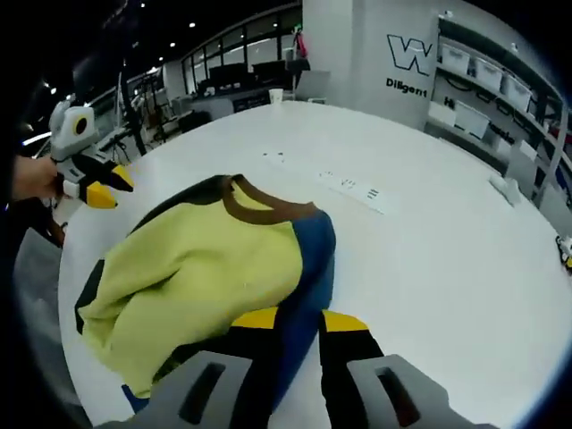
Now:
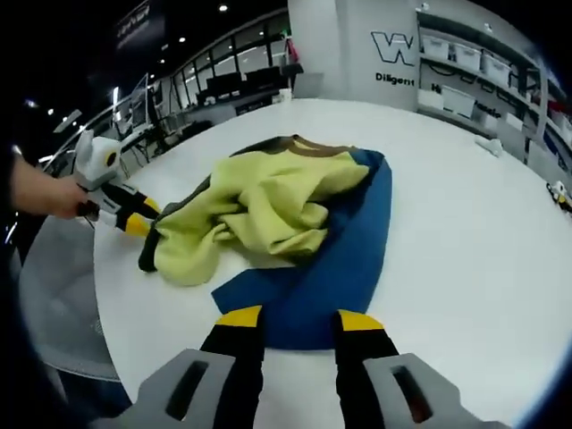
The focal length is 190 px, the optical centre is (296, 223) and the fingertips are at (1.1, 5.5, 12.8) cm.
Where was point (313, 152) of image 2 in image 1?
[251, 214]
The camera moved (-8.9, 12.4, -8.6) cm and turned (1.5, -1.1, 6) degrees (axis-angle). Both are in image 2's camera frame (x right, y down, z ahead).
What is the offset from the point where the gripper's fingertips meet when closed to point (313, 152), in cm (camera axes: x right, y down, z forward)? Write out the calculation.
Match in image 1: (251, 214)
Lens distortion: small
Without the rotation = (251, 214) rotated by (-1.5, 1.1, -6) degrees = (254, 224)
Disparity in y = 224 − 152 = 72 px
Pixels from centre = 224 − 223 = 1 px
Depth = (focal length × move down − pixels from centre × move ahead) ÷ disparity = (190 × 12.4 − 1 × (-8.6)) ÷ 72 = (2356 − (-8.6)) ÷ 72 = 2364.6 ÷ 72 = 32.8 cm
Right of the camera ≈ 3.1 cm
Down from the camera ≈ -13.1 cm
From the fingertips = (right, down, depth) − fingertips = (3.1, -13.1, 32.8) − (1.1, 5.5, 12.8) = (2.0, -18.6, 20.0) cm
Between the fingers? no
